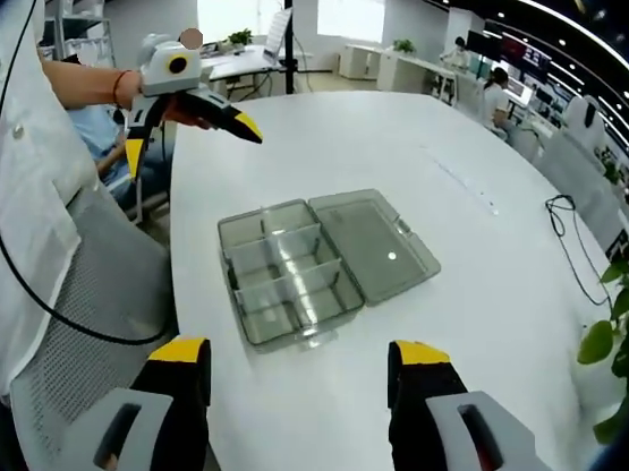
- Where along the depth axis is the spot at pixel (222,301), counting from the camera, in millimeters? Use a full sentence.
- From the lens, the spot at pixel (222,301) is about 256 millimeters away.
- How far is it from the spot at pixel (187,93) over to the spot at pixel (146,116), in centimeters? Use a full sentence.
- The vector from the spot at pixel (187,93) to the spot at pixel (146,116) has a length of 5.8 centimeters.
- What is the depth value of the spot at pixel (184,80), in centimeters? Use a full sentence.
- The distance from the camera to the spot at pixel (184,80) is 19.6 centimeters.
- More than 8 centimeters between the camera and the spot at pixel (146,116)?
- Yes
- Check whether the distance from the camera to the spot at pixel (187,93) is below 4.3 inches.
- No
